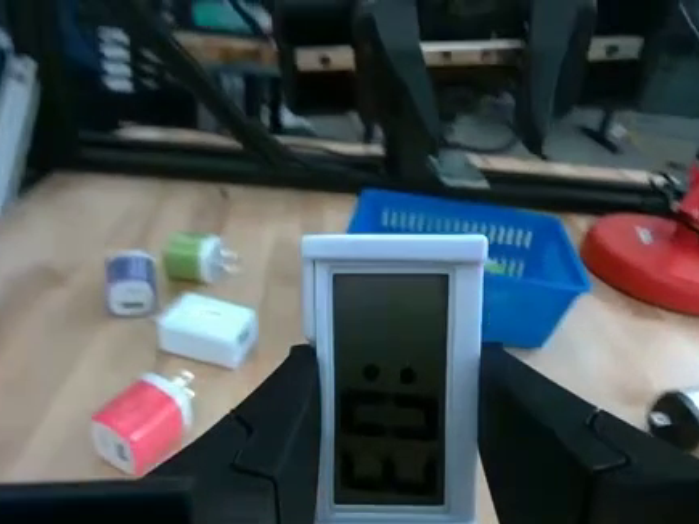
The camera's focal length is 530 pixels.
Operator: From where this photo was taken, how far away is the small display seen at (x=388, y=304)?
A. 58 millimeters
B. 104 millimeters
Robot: B. 104 millimeters
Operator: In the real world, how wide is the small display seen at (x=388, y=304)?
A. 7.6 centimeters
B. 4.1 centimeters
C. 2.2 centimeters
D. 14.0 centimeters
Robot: C. 2.2 centimeters
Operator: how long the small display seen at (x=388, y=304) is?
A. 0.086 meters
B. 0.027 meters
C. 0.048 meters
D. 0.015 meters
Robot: C. 0.048 meters
